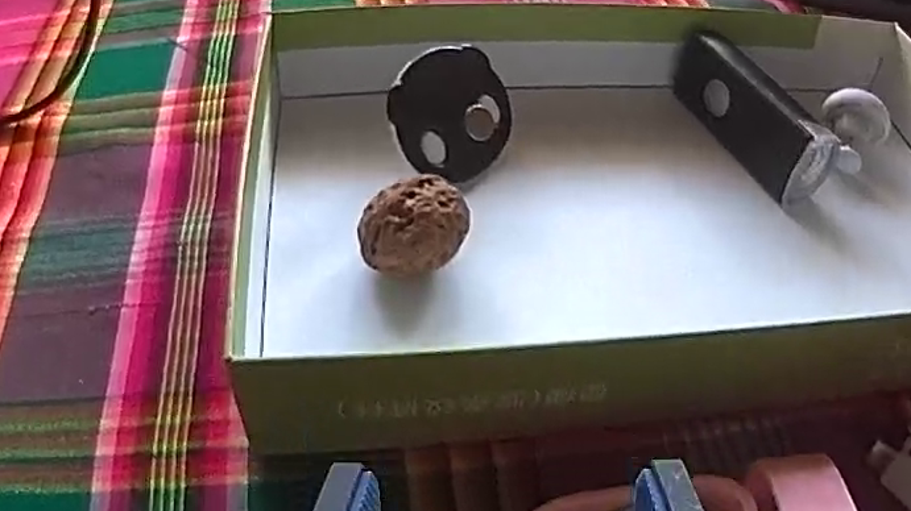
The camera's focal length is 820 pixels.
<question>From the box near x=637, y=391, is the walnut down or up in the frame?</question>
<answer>up</answer>
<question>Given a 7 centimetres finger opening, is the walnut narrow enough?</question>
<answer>yep</answer>
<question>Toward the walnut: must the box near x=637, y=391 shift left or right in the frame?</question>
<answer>left</answer>
